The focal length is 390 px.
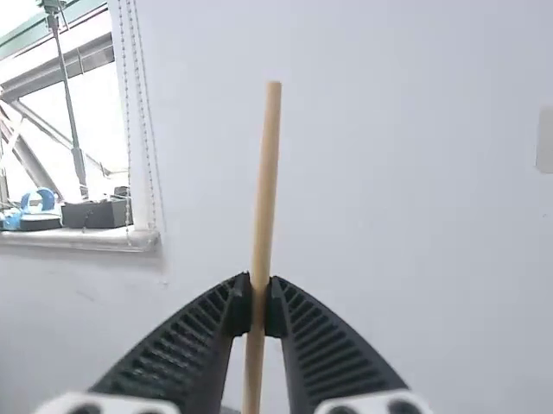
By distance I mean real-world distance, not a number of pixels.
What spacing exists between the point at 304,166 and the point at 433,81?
0.554 feet

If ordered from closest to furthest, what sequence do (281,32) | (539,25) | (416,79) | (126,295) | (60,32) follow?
(539,25) → (416,79) → (281,32) → (126,295) → (60,32)

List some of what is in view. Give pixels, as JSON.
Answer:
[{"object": "window", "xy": [70, 128]}, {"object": "chopstick", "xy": [263, 189]}]

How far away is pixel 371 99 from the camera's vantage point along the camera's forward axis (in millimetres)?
421

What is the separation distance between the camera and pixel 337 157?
0.45 metres

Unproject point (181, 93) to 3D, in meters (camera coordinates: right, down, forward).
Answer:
(-0.148, -0.164, 0.560)

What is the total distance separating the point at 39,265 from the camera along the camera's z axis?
856mm

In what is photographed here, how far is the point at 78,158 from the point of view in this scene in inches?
33.31

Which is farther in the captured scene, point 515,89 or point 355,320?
point 355,320

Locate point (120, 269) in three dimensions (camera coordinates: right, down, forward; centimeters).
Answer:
(-29.2, 11.1, 69.5)

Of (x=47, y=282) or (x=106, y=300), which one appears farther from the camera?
(x=47, y=282)

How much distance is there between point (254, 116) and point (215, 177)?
10.7 cm

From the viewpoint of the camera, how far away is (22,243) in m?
0.86

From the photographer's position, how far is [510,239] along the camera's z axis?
0.37 m

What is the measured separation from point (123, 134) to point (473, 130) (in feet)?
1.70

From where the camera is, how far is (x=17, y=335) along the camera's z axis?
95.8 centimetres

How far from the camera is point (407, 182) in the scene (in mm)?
414

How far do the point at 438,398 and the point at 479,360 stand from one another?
0.07 m
